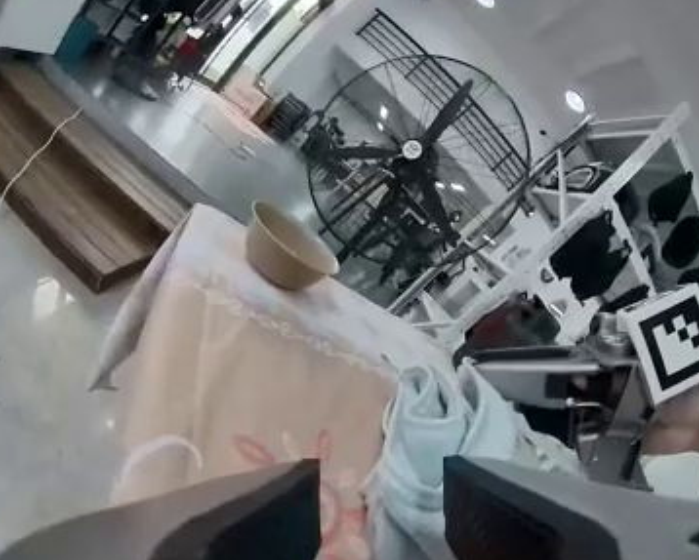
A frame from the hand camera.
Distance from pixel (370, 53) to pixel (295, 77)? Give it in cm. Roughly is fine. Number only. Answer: 158
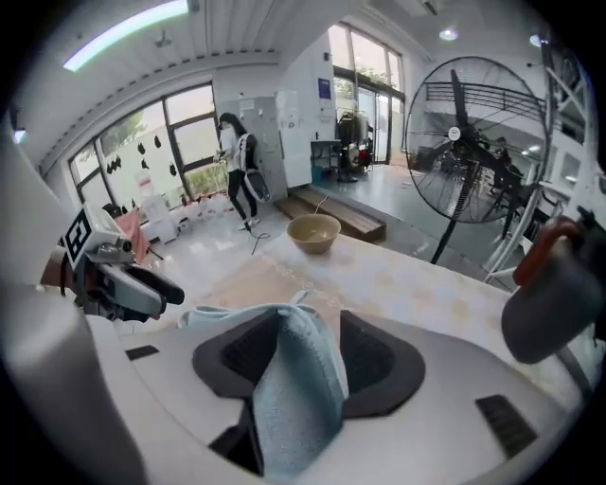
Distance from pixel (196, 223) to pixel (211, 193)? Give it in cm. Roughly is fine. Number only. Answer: 64
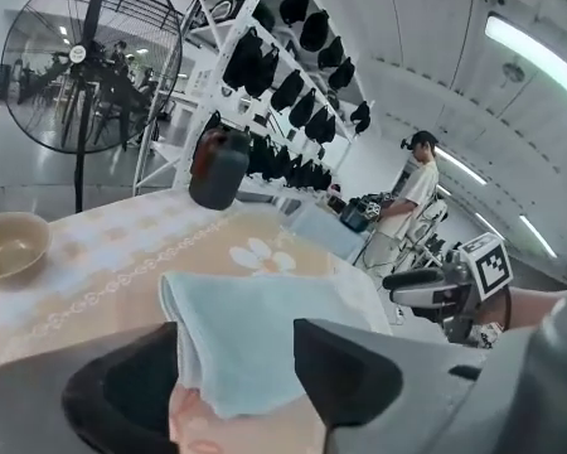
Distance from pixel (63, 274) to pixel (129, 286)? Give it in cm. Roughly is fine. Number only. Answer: 9
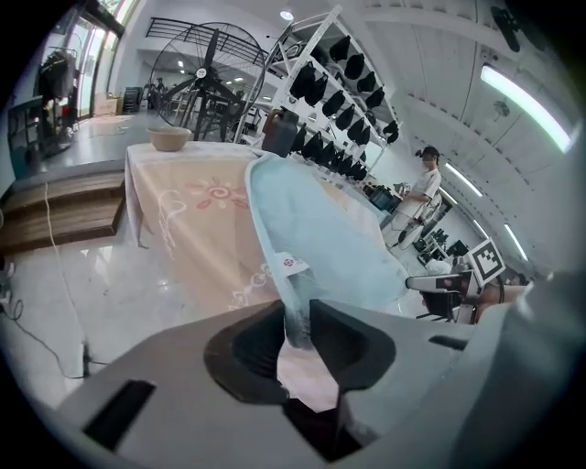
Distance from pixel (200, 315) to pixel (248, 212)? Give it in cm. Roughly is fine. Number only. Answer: 16
